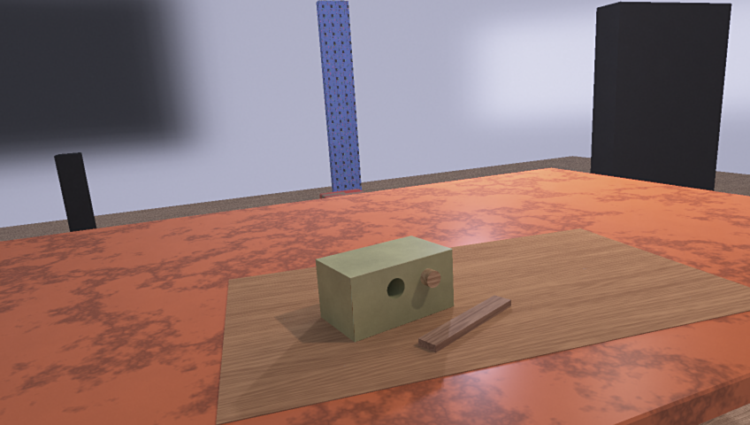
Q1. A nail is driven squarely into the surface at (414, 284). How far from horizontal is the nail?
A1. around 0°

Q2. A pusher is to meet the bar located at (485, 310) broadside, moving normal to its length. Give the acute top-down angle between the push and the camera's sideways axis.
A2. around 47°

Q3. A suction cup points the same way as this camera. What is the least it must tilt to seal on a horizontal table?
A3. around 77°

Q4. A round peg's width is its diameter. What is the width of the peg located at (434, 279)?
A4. around 1.8 cm

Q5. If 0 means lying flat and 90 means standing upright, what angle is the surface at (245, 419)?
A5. around 7°

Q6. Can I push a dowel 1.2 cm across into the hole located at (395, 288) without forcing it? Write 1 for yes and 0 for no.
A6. 1

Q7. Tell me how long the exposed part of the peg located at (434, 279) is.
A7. around 1.1 cm

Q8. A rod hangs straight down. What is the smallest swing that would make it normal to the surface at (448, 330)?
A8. around 1°

